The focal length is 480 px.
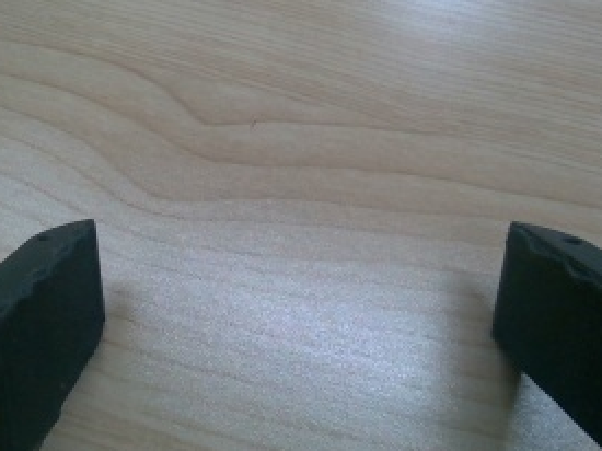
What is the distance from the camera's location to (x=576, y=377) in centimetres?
7.7

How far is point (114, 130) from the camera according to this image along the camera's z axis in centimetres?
12.4

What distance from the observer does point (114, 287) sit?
10.8 centimetres

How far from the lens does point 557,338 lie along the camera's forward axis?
8.0cm

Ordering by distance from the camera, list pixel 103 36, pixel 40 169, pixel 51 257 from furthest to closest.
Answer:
1. pixel 103 36
2. pixel 40 169
3. pixel 51 257

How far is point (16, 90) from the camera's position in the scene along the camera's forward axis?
0.13 meters

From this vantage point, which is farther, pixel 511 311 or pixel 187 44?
pixel 187 44

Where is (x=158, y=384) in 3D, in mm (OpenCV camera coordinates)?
(-31, 34, 100)

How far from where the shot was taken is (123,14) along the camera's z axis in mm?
143

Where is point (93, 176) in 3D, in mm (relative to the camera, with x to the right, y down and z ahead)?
(-54, -13, 118)

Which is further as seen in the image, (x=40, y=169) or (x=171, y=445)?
(x=40, y=169)

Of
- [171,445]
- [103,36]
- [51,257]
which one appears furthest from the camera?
[103,36]

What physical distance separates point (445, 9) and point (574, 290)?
0.358 feet

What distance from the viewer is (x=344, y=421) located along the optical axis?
0.10m

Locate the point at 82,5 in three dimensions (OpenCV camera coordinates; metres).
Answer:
(-0.069, -0.070, 0.143)

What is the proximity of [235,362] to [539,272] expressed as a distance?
0.202 feet

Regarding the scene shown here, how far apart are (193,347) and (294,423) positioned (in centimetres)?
2.7

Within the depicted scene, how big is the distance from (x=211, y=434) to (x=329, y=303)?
0.04 m

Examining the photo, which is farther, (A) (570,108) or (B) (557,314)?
(A) (570,108)

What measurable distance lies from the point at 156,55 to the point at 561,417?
0.447 feet

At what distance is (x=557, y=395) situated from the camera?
81mm

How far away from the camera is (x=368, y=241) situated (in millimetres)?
118
